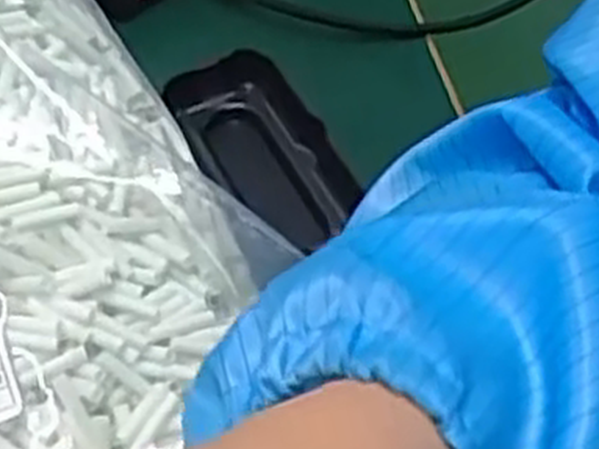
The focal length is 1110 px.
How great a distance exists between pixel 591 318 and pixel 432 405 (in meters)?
0.052

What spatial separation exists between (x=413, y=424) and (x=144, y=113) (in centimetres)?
22.6

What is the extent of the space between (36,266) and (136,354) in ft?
0.140

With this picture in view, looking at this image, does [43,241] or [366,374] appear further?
[43,241]

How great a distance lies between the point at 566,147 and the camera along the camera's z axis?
0.309 m

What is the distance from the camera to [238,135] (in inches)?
18.46

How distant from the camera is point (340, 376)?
0.744 feet

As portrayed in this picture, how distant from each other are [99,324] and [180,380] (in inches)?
1.25

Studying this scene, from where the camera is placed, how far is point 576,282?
25.0cm

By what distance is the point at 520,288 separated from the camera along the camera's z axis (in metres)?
0.259

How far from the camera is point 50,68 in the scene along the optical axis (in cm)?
38.5

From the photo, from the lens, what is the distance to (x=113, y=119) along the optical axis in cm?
38.7

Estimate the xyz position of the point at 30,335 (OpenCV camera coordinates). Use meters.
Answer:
(-0.083, 0.034, 0.342)

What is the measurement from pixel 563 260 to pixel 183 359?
0.151 meters

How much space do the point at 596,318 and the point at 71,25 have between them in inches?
9.42

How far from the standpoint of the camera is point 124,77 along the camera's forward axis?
41.1 centimetres

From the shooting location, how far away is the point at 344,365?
226 mm

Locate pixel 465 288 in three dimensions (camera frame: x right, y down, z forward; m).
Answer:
(0.039, 0.015, 0.261)

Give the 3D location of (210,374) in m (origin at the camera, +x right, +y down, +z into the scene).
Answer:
(-0.021, 0.035, 0.265)

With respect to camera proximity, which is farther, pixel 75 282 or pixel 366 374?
pixel 75 282
